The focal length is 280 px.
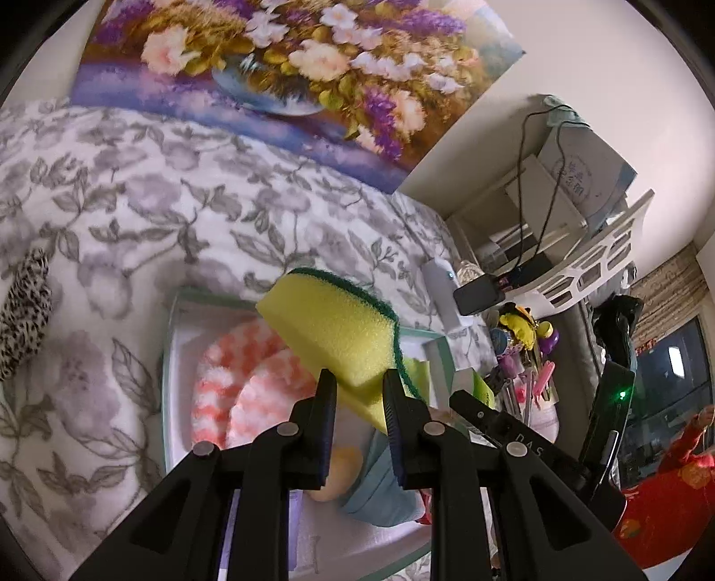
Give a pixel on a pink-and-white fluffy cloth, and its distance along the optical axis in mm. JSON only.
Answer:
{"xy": [241, 385], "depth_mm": 152}

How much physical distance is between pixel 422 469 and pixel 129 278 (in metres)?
0.223

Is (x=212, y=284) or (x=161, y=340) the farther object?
(x=212, y=284)

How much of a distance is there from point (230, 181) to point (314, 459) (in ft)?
0.960

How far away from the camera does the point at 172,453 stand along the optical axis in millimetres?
127

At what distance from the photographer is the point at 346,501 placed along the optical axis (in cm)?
18.0

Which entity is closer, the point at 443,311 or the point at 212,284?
the point at 212,284

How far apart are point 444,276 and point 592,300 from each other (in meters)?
0.798

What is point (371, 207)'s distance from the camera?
0.411 meters

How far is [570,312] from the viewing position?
25.06 inches

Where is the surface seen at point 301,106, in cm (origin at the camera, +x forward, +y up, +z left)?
(29.5, 27.3, 7.4)

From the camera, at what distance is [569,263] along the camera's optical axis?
37.7 centimetres

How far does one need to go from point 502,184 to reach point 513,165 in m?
0.061

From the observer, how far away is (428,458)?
0.067 m

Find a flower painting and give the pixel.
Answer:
(286,67)

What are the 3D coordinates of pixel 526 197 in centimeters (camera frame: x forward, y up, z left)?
(50.4, 24.9, -38.9)

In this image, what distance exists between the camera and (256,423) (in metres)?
0.152

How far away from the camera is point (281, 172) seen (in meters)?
0.316

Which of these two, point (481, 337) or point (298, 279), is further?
point (481, 337)
